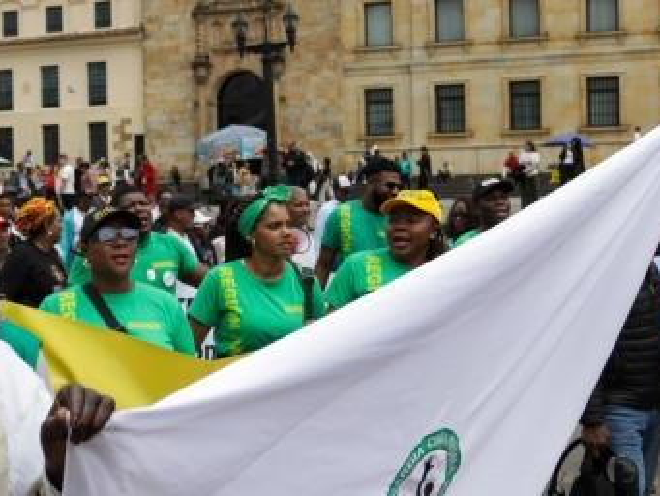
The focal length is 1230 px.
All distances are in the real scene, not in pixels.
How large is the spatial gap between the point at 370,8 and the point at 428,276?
40.4 m

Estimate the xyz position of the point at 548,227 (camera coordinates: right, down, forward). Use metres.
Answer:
(0.52, -0.05, 3.06)

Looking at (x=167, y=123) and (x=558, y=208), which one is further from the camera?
(x=167, y=123)

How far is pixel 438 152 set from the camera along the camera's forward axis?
4202 cm

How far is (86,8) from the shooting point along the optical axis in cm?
4526

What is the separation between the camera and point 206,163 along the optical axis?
39.2 metres

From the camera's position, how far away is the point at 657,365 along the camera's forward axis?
6100mm

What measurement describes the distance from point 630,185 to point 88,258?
10.1 ft

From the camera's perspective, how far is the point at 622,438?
6095 millimetres

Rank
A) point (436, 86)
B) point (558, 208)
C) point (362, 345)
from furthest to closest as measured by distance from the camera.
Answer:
point (436, 86) > point (558, 208) > point (362, 345)

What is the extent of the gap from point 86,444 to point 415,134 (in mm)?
40363

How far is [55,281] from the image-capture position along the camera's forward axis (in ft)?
23.6

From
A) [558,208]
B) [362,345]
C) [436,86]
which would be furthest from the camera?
[436,86]

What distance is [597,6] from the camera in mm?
41050

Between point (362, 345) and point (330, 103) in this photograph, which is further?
point (330, 103)

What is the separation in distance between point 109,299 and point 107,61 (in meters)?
40.9

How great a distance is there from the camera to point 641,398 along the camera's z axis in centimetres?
608

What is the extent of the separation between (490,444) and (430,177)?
35023mm

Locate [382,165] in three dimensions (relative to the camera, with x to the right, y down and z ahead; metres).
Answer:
(0.31, -0.52, 7.82)

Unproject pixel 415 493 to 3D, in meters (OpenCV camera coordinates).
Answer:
(0.17, 0.52, 2.65)

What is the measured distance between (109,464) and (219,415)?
26cm

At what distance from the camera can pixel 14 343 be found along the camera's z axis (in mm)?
2876
